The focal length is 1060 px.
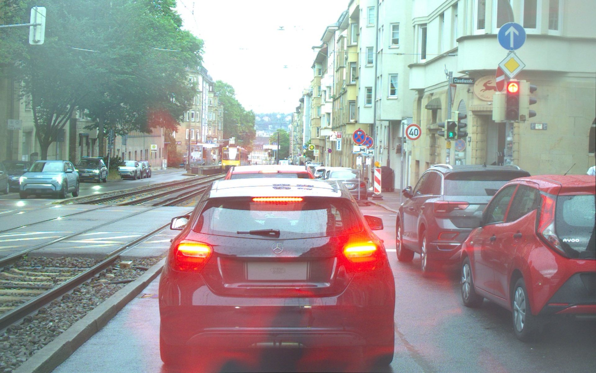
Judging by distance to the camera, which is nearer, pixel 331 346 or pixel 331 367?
pixel 331 346

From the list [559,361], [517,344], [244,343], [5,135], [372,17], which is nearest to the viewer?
[244,343]

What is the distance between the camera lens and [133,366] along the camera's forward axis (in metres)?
7.67

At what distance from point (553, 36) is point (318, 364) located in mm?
27575

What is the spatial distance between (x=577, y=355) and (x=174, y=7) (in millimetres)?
71349

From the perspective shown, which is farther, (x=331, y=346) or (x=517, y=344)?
(x=517, y=344)

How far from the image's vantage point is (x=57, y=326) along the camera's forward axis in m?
9.74

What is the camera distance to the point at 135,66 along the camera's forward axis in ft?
188

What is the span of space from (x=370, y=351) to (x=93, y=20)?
1927 inches

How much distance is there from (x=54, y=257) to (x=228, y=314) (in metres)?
9.92

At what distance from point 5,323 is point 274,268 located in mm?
3450

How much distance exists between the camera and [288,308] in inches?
297

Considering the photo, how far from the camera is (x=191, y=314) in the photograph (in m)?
7.58

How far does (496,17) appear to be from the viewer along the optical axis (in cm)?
3426

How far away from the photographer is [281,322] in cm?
752

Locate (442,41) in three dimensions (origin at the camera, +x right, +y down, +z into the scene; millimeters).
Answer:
(6380, -6131, 46436)

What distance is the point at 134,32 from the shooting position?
59.0m

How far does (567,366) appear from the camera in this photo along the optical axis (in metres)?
8.52

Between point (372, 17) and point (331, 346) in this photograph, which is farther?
point (372, 17)

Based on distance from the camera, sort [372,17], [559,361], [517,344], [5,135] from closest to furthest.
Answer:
[559,361], [517,344], [5,135], [372,17]

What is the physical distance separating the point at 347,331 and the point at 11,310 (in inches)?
222

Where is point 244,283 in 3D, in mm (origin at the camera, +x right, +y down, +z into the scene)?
(-364, 710, 7546)

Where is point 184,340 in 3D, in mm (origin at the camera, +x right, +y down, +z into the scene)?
(-787, 1104, 7498)
